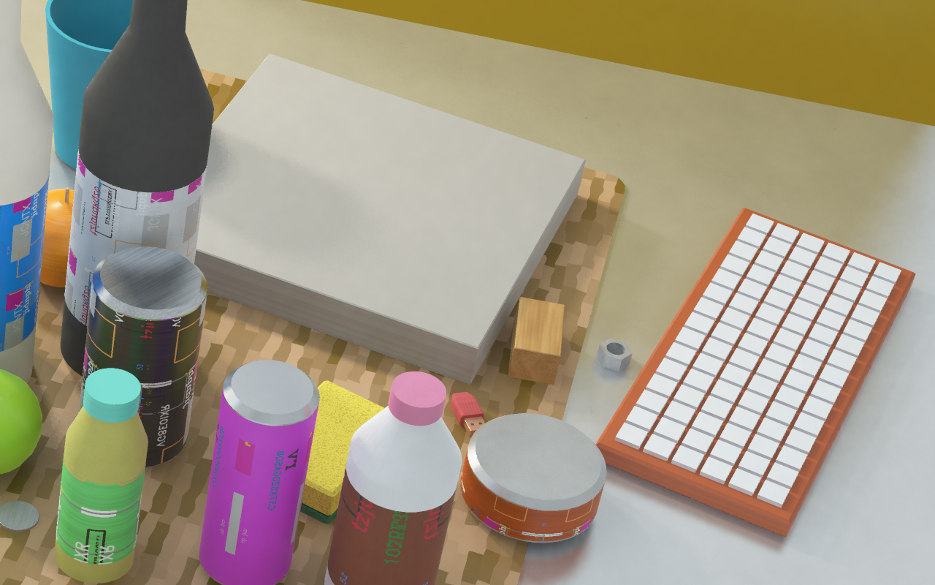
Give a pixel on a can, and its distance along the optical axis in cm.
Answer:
(258, 473), 142.3 cm

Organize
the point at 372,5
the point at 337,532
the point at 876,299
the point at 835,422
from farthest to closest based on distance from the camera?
the point at 372,5, the point at 876,299, the point at 835,422, the point at 337,532

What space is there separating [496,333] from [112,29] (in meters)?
0.343

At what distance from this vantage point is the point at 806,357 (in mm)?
1718

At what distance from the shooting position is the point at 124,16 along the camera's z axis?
1.773 metres

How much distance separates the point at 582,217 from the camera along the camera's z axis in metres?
1.825

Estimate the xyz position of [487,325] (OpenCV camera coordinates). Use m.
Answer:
(0.013, 0.021, 1.661)

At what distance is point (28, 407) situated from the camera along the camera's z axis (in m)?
1.500

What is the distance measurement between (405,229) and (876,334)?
32.6 cm

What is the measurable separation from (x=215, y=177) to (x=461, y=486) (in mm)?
301

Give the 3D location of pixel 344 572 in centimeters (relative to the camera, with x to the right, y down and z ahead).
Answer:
(-6.9, 15.7, 146.5)

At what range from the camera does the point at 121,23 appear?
177.6 cm

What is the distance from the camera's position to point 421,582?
146.7 centimetres

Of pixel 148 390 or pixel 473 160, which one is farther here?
pixel 473 160

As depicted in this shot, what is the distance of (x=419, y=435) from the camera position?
1411 mm

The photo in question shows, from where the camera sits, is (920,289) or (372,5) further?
(372,5)

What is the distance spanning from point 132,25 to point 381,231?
298 millimetres

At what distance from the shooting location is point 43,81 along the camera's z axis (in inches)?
72.77
